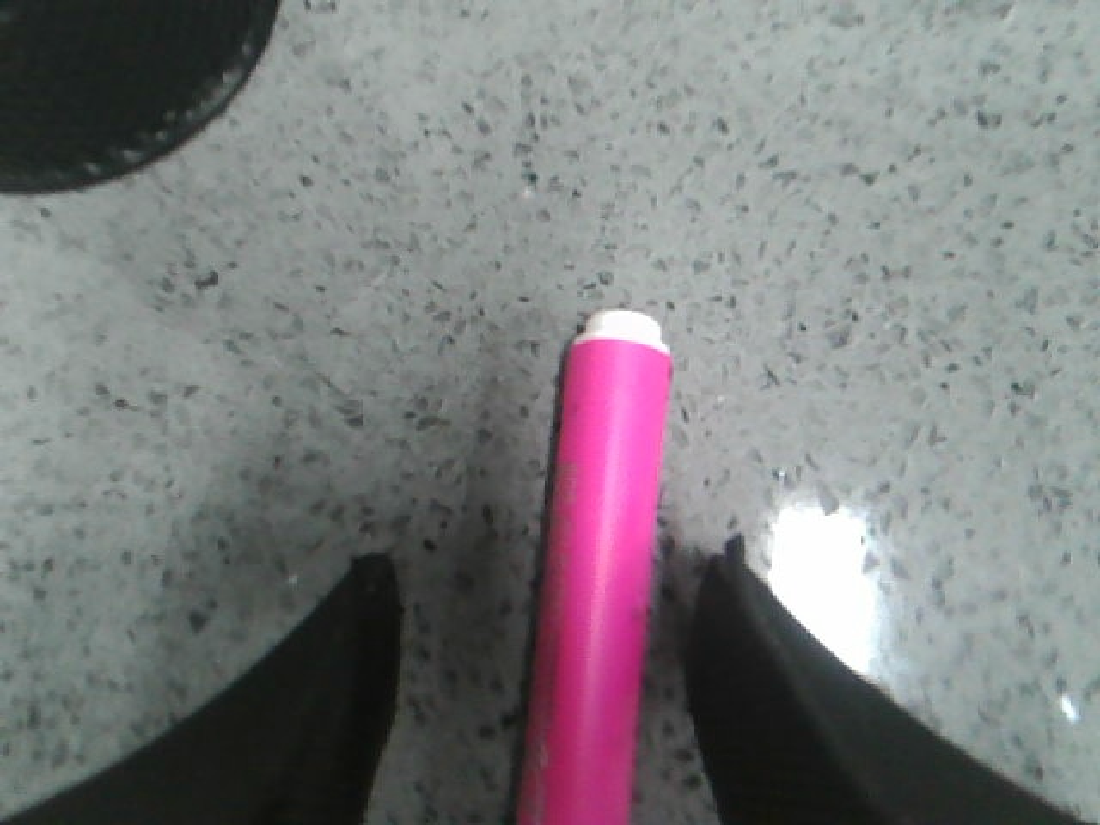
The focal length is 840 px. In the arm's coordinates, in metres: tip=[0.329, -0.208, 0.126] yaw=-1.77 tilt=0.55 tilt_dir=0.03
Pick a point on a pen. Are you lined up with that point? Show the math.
Pen: at (602, 585)
Where the gripper would land: (550, 617)
Offset right in the picture ≈ 0.007 m
Offset up in the picture ≈ 0.005 m
Picture right, in the arm's axes = (cos(yaw), sin(yaw)) = (cos(-1.77), sin(-1.77)) = (-0.198, -0.980)
Picture up, in the arm's axes = (-sin(yaw), cos(yaw)) = (0.980, -0.198)
Move = offset right · picture right + offset up · picture up = 0.007 · (-0.198, -0.980) + 0.005 · (0.980, -0.198) = (0.004, -0.008) m
New position = tip + move = (0.329, -0.208) + (0.004, -0.008) = (0.333, -0.216) m
Distance to move = √(0.004² + (-0.008)²) = 0.009 m
Lined up (within 0.02 m)? 0.009 < 0.02, so yes
